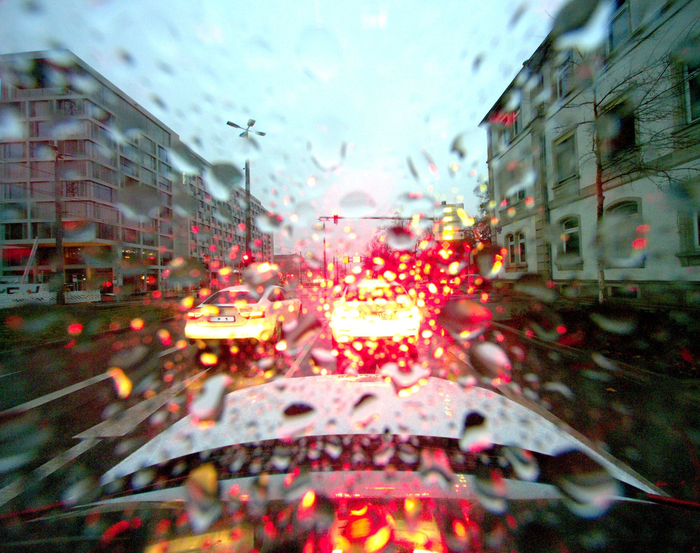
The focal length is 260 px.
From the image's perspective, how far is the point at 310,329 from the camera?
15.9ft

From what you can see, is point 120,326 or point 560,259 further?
point 560,259

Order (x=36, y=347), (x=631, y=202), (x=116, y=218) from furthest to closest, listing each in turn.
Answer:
(x=116, y=218), (x=631, y=202), (x=36, y=347)

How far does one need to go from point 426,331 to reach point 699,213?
943cm

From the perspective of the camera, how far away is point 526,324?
22.9ft

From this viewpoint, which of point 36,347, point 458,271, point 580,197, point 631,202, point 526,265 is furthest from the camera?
point 458,271

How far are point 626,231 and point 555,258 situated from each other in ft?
12.7

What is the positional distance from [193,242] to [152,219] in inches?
392

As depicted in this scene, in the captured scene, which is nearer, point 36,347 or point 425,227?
point 36,347

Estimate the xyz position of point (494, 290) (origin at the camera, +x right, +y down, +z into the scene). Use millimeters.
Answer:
(8267, 886, 15455)

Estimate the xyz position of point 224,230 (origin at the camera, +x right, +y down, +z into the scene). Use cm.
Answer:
(-3782, -1272, 7570)

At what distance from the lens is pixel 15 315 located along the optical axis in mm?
14511

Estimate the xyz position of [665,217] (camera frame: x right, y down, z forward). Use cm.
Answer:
(968, -178, 818)

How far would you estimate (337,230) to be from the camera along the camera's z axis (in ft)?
225

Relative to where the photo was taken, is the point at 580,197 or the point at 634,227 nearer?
the point at 634,227

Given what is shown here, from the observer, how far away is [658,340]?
4.81 m

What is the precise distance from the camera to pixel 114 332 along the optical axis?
7611 millimetres

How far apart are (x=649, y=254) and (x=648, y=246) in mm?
244

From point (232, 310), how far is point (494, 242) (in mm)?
14953

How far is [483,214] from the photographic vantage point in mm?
15475

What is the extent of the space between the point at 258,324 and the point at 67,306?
2286cm

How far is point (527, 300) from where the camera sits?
501 inches

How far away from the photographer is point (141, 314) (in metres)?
11.8
